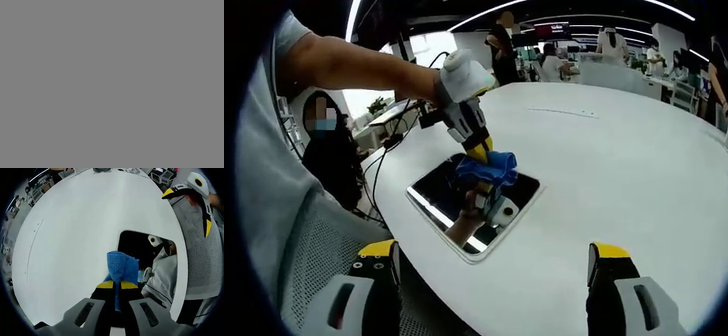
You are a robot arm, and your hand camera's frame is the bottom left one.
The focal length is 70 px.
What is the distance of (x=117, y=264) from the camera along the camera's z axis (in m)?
0.113

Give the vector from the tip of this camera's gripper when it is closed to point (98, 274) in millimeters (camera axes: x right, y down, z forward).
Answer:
(-30, -4, 17)

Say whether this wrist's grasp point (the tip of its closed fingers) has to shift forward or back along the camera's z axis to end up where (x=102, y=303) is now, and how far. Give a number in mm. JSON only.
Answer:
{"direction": "back", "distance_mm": 65}

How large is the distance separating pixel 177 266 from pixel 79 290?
0.804 ft

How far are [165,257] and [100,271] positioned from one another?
0.501ft

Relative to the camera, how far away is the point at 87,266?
145 millimetres

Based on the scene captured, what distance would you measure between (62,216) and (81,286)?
9.10 inches

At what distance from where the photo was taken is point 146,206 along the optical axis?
208 millimetres

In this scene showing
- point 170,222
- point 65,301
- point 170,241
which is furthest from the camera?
point 170,222

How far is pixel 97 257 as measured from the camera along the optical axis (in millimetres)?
151

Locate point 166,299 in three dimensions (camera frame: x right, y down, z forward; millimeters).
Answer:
(127, 119, 118)

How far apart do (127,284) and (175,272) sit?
0.475ft

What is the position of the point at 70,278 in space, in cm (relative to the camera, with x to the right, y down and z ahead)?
(-9.8, 6.1, 13.5)

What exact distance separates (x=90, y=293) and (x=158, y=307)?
0.129 m

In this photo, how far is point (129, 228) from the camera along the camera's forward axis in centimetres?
17.4

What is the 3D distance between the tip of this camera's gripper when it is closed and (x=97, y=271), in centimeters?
3.8

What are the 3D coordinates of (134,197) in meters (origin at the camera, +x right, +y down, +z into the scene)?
(0.074, -0.206, 0.224)

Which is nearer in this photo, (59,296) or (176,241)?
(59,296)

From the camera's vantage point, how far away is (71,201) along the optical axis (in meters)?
0.220

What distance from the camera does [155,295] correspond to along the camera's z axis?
12.4 centimetres

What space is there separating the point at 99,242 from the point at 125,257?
71 mm

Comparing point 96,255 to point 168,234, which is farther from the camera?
point 168,234

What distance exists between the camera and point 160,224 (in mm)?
185

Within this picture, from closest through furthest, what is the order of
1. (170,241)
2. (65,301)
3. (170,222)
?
(65,301) → (170,241) → (170,222)

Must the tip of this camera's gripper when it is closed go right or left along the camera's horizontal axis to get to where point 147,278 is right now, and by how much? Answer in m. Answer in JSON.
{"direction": "right", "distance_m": 0.071}

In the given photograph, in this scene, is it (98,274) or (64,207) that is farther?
(64,207)

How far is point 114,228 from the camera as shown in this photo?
0.174 m
